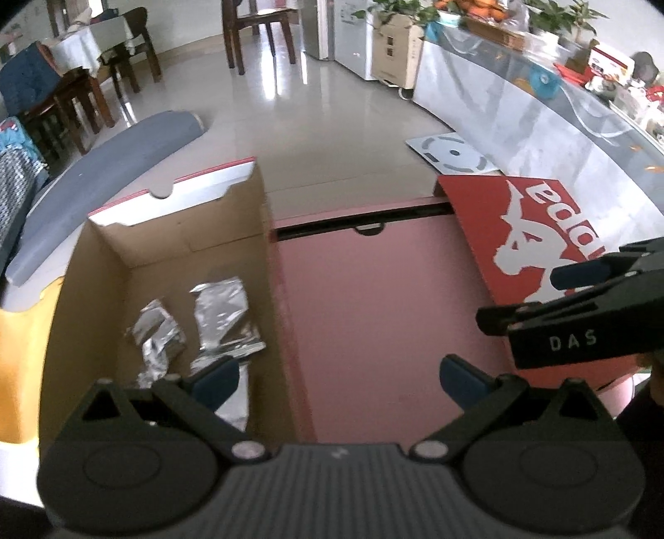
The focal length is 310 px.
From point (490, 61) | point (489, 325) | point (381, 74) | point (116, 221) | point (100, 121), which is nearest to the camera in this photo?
point (489, 325)

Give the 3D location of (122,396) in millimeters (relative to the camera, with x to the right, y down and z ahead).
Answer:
(-63, 33, 69)

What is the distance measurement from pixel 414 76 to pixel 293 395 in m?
1.379

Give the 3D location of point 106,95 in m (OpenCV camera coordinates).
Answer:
(-2.196, -1.771, 1.871)

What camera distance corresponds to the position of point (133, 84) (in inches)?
69.54

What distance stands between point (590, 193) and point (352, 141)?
78.8 centimetres

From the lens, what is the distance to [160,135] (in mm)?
958

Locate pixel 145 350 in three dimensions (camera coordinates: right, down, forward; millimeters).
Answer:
(-201, 71, 271)

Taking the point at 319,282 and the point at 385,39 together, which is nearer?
the point at 319,282

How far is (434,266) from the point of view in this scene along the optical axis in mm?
363

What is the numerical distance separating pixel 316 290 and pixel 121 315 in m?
0.260

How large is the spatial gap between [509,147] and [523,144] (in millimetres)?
66

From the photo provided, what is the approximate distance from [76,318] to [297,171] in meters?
0.787

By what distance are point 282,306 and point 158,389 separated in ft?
0.526

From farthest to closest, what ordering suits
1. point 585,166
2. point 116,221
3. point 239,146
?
point 239,146 > point 585,166 > point 116,221

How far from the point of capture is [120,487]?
0.037 m

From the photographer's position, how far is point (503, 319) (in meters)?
0.147

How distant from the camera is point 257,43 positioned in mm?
2243

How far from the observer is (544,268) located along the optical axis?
0.304 m

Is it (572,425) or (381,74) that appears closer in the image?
(572,425)

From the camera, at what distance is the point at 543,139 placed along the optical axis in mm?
660

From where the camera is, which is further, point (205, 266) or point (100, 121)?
point (100, 121)

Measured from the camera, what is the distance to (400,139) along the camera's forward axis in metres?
1.019
